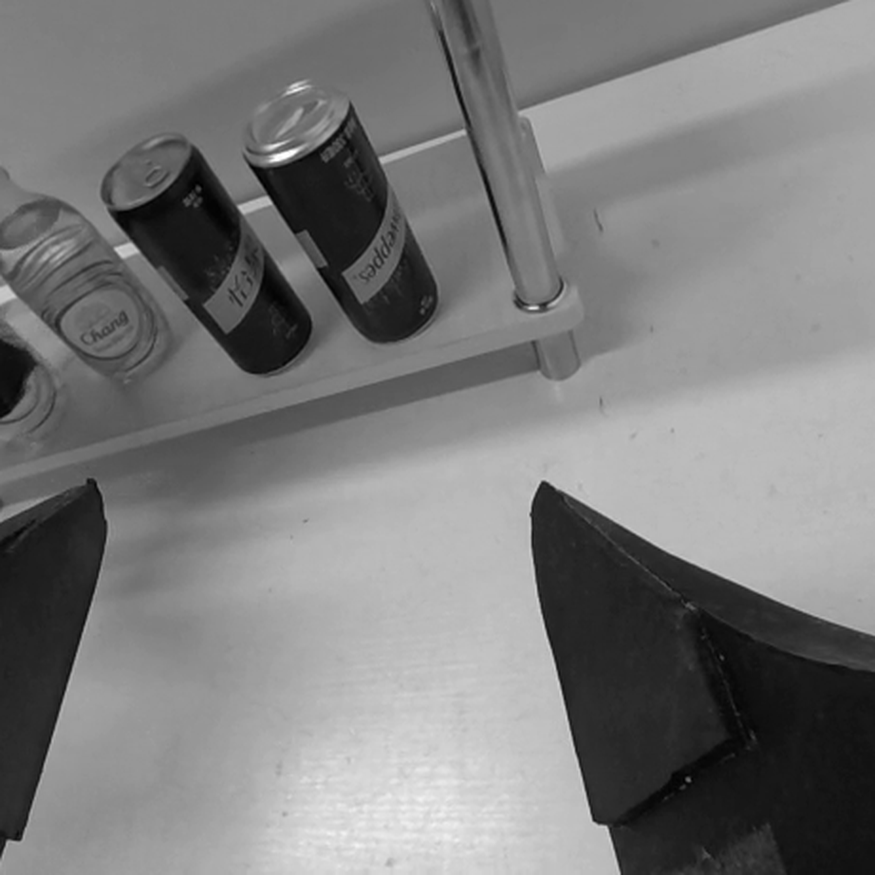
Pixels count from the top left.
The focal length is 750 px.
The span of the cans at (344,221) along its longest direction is 14.9 centimeters.
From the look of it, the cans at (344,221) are 36.5 centimeters from the camera.
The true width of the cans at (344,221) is 5.4 centimeters.
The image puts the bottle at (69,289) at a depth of 45.3 centimeters.
